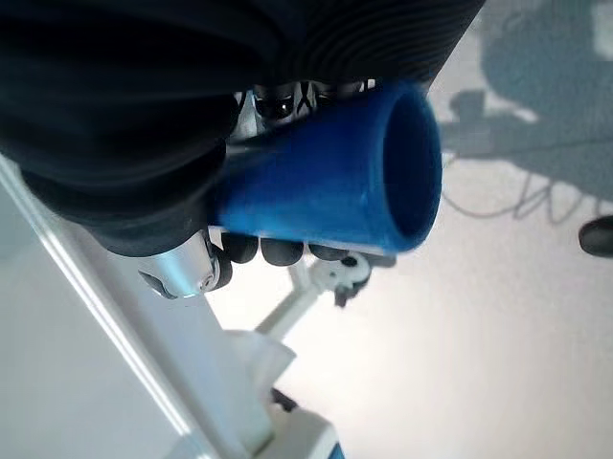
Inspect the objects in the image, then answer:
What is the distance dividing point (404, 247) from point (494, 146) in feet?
1.444

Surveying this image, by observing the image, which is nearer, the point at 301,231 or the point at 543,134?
the point at 301,231

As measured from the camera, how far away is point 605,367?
1.482 ft

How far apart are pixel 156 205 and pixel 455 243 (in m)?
0.524

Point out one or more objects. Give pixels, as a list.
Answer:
- blue handle (325, 182)

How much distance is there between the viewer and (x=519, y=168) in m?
0.403

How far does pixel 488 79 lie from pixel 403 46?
405 mm

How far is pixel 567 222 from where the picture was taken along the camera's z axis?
0.399m

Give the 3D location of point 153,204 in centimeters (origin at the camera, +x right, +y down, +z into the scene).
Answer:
(-2.8, -0.8, 6.2)

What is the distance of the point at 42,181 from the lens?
0.194ft

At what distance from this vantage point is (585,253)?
0.405 meters

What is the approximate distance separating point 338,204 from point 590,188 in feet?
1.561

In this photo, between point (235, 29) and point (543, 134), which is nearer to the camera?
point (235, 29)

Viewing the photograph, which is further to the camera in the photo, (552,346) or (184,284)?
(552,346)

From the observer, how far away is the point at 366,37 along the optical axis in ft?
0.234

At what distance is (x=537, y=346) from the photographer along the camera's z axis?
49.8 centimetres

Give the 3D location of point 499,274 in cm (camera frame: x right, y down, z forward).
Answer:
(32.7, 4.8, 48.1)

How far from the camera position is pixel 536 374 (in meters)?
0.519
